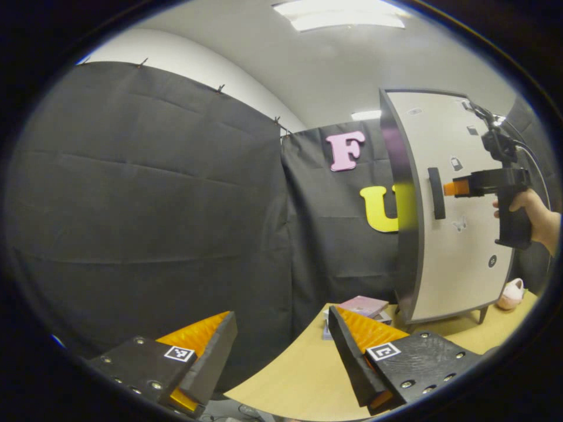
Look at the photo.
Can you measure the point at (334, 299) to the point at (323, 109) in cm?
326.0 centimeters
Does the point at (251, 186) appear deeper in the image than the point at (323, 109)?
nope
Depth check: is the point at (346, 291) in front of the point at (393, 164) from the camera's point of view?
nope
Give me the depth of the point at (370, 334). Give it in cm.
8.7 centimeters
